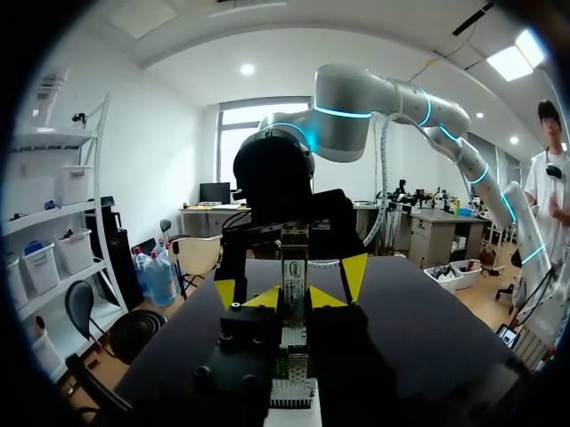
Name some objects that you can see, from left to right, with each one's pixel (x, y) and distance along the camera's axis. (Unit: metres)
black chair: [166, 225]; 1.973 m
beige chair: [192, 257]; 1.251 m
grey desk: [196, 221]; 2.847 m
black computer monitor: [215, 191]; 2.962 m
grey desk: [433, 230]; 1.496 m

